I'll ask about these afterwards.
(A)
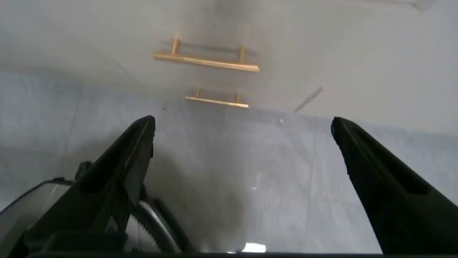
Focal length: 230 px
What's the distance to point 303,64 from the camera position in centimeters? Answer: 31.6cm.
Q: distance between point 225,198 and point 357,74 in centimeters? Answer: 52.6cm.
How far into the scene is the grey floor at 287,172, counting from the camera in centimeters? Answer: 71.3cm.
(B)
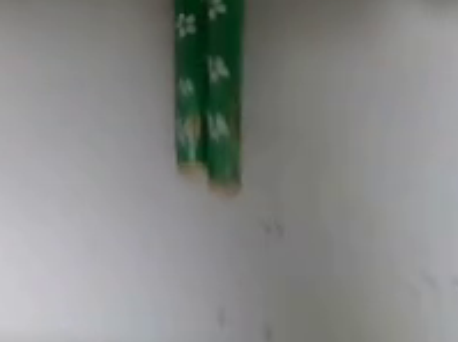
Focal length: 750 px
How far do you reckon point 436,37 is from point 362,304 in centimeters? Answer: 6.6cm.
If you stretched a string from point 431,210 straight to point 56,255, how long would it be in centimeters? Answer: 8.4cm.
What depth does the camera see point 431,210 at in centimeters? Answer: 16.8cm.
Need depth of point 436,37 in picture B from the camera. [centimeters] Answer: 15.0cm.
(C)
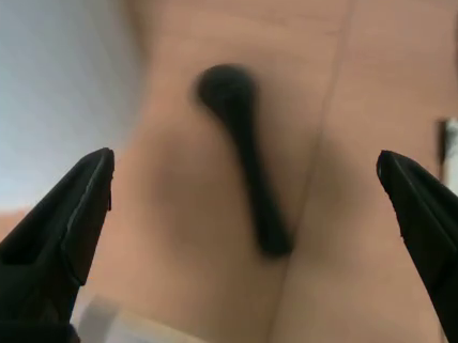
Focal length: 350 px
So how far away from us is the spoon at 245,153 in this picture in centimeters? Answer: 22.3cm.
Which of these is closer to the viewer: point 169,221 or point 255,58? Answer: Point 169,221.
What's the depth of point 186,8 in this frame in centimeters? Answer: 27.8cm.
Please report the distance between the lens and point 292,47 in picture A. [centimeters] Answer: 27.7cm.
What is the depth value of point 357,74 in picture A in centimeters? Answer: 32.5cm.
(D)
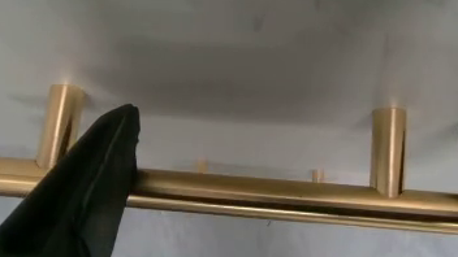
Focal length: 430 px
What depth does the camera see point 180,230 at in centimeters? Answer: 50.6cm.
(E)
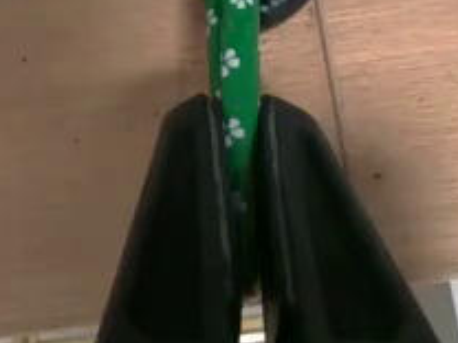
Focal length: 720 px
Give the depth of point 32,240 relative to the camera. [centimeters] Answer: 14.2cm.
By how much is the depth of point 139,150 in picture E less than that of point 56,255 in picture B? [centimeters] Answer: 2.5cm.
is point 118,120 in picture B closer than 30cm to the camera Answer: Yes.
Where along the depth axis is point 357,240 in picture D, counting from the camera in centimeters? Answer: 47.8cm.
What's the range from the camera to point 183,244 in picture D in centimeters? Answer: 50.4cm.
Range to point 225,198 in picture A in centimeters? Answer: 71.9cm.
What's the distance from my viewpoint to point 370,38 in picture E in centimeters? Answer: 15.5cm.
